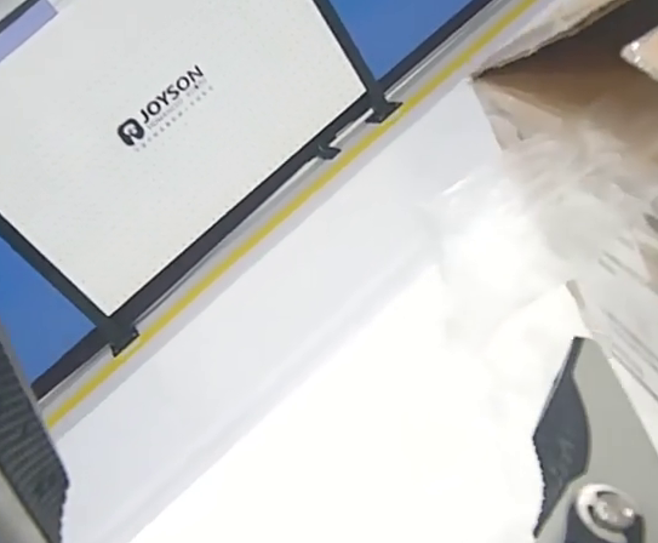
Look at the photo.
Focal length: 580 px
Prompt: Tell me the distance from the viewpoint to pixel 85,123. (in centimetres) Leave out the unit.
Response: 210.7

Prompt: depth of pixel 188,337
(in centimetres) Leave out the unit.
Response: 205.6

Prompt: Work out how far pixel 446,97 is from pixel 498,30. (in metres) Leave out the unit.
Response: 0.459

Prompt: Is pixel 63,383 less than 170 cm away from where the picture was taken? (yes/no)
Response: No.

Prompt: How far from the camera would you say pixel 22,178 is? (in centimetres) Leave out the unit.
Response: 205.5

